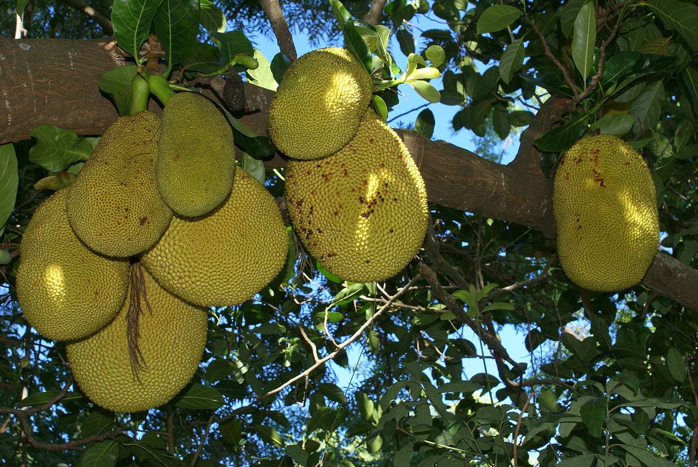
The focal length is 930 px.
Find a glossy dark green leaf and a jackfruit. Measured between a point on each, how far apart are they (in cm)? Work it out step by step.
Glossy dark green leaf: pixel (57, 147), depth ≈ 180.9 cm
Jackfruit: pixel (361, 205), depth ≈ 179.0 cm
Gap across the image ≈ 59.8 cm
Depth gap = 180.9 − 179.0 = 1.9 cm
Total distance = √(gap across the image² + depth gap²) = √(59.8² + 1.9²) = 59.8 cm
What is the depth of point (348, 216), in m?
1.790
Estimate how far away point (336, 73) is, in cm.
176.6
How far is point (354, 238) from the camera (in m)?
1.789
